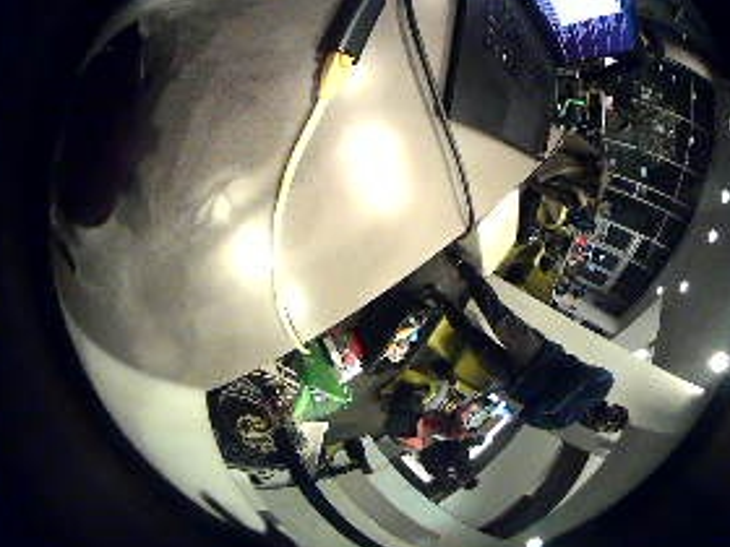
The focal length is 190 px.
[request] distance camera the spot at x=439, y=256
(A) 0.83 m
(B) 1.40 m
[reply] B
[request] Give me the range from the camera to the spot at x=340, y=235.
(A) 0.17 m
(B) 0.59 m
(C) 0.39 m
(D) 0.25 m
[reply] A
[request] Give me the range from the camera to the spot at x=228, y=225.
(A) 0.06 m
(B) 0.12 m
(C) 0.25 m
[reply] B
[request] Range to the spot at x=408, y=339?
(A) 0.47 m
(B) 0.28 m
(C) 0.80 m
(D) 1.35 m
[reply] D
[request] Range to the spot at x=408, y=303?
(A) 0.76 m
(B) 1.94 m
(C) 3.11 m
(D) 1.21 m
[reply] D
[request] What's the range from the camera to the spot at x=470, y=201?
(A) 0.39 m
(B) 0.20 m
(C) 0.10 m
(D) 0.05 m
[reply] B
